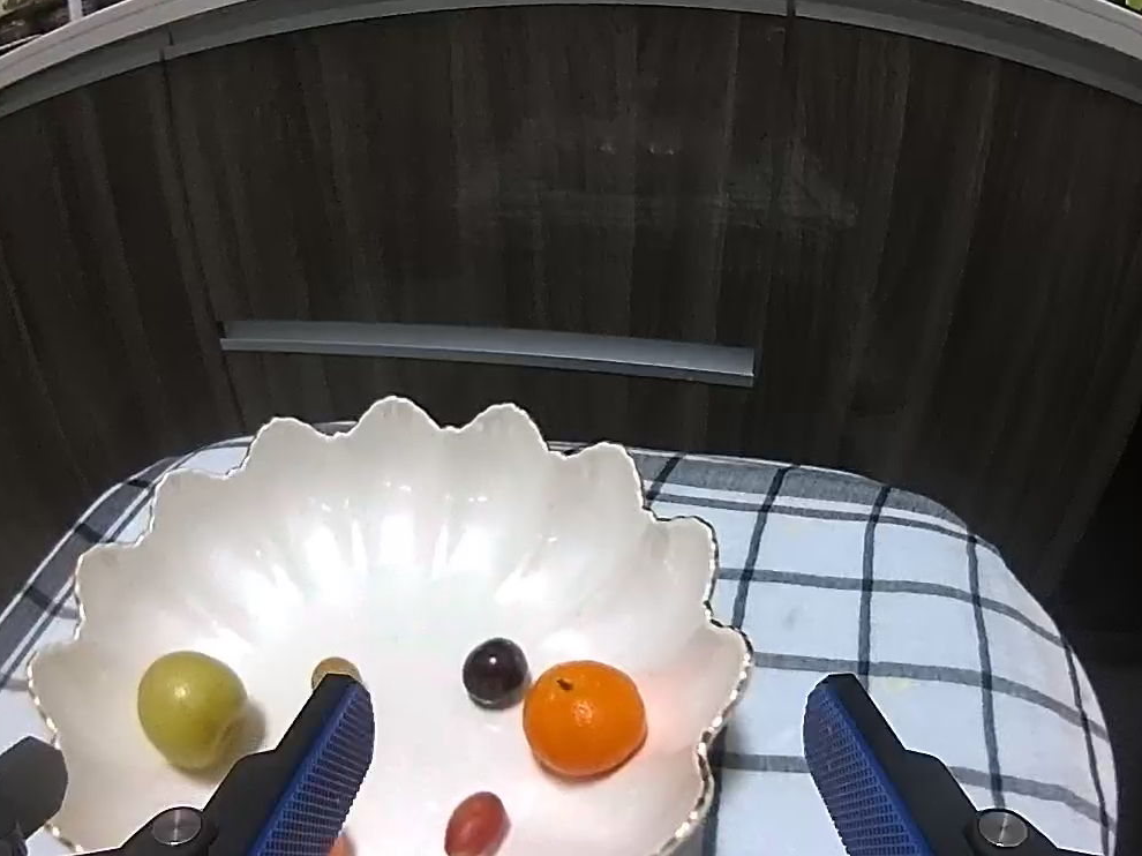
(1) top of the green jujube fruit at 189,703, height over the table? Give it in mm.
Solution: 58 millimetres
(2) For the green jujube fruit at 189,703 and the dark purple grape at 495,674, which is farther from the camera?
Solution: the dark purple grape
